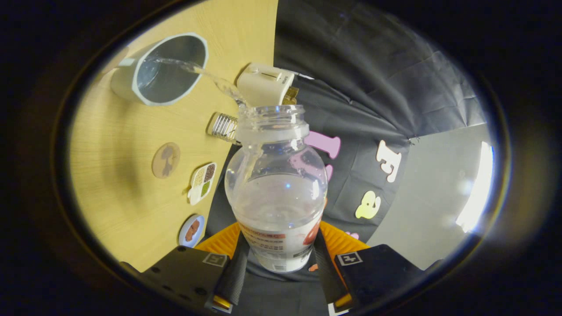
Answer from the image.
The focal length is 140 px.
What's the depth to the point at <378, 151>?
Approx. 92.7cm
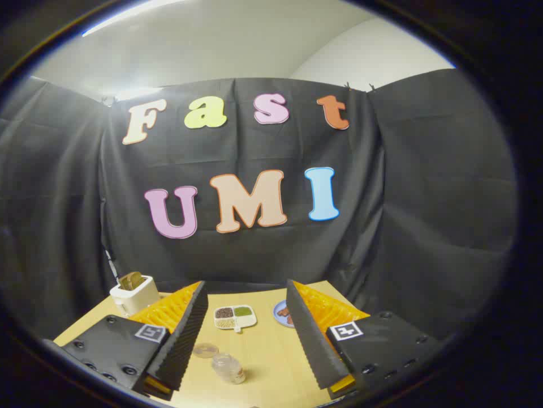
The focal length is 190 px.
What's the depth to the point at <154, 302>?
Approx. 54.9cm
